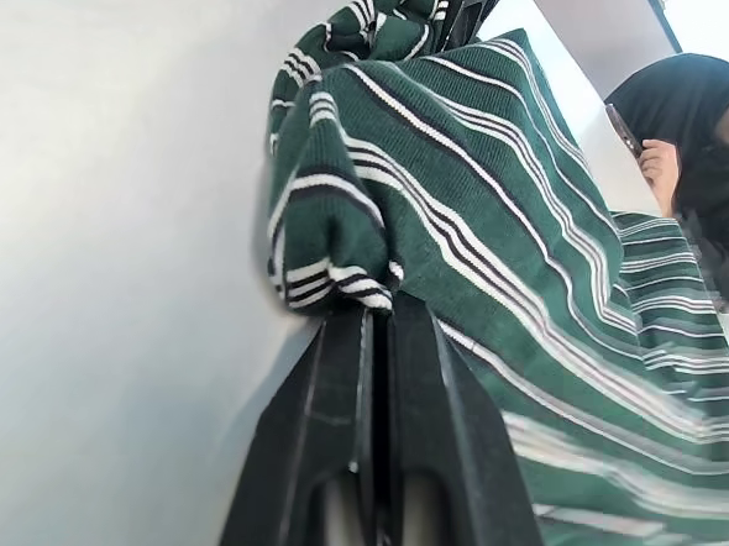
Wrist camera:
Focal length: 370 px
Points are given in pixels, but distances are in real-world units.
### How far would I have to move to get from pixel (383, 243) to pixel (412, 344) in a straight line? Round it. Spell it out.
One inch

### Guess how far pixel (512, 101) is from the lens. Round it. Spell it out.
Five inches

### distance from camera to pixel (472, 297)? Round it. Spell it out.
Four inches

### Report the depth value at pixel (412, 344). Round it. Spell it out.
Three inches

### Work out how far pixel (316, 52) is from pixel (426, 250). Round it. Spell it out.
Three inches

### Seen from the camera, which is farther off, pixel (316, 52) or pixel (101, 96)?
Pixel (316, 52)

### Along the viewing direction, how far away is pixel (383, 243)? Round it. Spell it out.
Three inches

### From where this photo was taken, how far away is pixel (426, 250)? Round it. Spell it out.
Four inches

